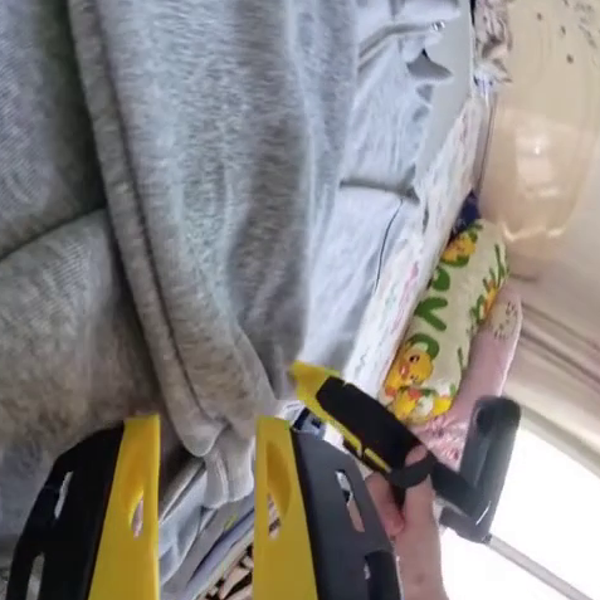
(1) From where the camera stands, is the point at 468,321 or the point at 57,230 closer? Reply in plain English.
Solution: The nearer one is the point at 57,230.
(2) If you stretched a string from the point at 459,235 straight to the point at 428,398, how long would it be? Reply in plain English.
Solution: Looks like 2.6ft.
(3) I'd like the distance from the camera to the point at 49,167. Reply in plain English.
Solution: Roughly 0.3ft from the viewpoint.
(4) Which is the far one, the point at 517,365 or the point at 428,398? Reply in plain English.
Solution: Looks like the point at 517,365.
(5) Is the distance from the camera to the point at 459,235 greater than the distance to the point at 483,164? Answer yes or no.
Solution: no
